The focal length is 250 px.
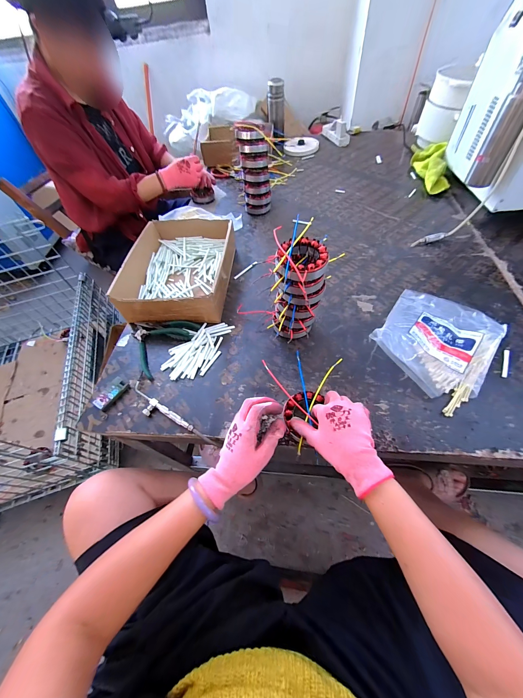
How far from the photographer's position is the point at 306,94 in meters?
1.476

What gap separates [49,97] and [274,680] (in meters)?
1.264

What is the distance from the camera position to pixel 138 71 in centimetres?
137.4

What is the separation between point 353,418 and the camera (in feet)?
1.152

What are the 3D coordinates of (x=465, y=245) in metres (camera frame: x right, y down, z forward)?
(0.554, -0.280, 0.678)

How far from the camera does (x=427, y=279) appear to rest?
0.618 m

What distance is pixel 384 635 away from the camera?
1.193 ft

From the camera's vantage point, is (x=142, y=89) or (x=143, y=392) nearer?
(x=143, y=392)

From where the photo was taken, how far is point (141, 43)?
51.01 inches

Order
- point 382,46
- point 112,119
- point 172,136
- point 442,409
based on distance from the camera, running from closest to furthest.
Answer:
point 442,409
point 112,119
point 382,46
point 172,136

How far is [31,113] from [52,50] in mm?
155

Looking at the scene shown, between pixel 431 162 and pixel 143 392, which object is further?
pixel 431 162

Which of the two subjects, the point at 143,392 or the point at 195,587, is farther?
the point at 143,392

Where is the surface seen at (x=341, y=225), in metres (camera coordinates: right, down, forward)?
(0.254, -0.393, 0.794)

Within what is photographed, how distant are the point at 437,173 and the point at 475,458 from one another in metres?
0.918

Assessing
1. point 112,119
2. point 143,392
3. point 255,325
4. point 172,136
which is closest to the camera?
point 143,392

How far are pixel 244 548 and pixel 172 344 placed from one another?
0.695 m

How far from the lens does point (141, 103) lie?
1.473 m

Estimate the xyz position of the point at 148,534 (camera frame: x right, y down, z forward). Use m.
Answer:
(-0.141, 0.231, 0.311)

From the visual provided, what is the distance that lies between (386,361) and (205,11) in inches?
75.89

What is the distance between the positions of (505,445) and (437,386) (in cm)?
12.2

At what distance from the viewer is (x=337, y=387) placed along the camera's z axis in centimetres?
48.0

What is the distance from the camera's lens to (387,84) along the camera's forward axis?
110.8 cm
